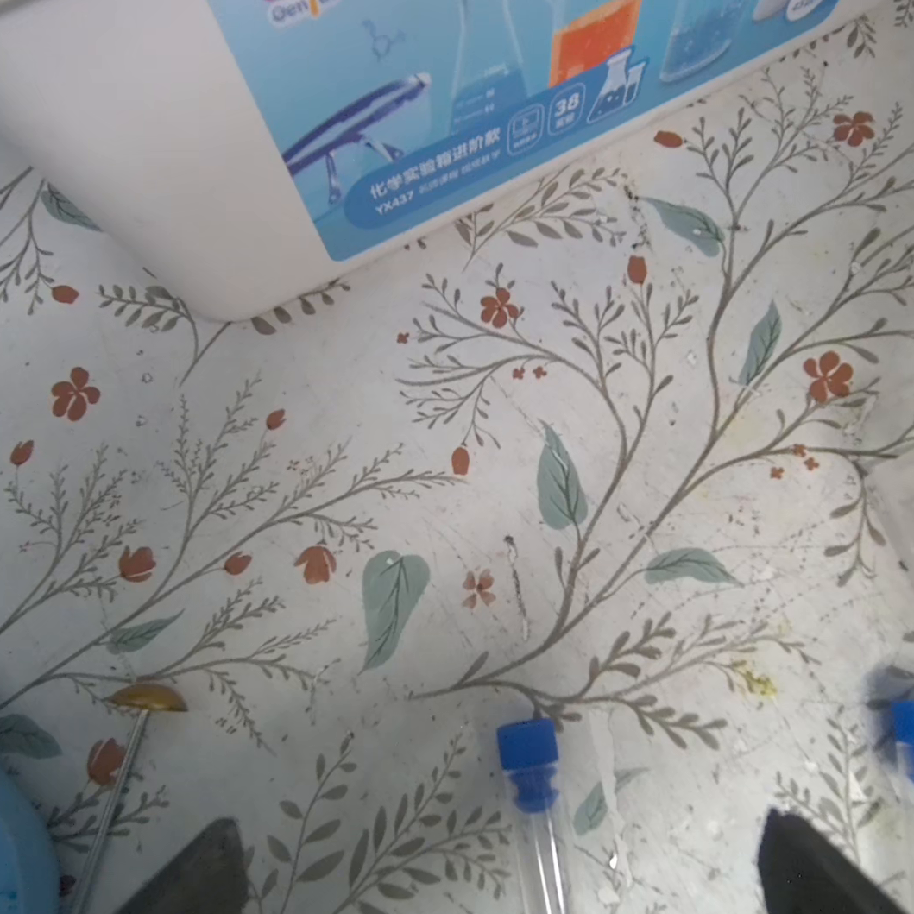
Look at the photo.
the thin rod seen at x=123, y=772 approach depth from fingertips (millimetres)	55
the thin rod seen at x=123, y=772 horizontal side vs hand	left
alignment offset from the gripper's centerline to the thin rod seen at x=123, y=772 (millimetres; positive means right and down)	[-104, 44]
